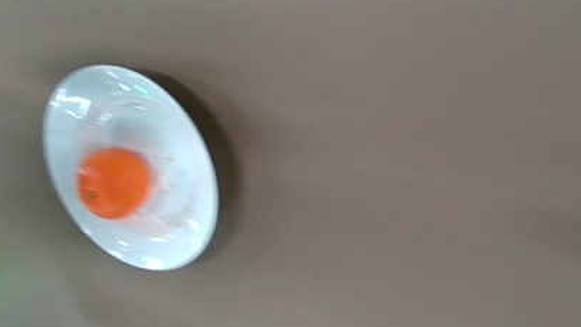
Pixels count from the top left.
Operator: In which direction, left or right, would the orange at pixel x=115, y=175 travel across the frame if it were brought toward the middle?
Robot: right
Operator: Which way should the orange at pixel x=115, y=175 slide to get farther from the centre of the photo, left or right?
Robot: left
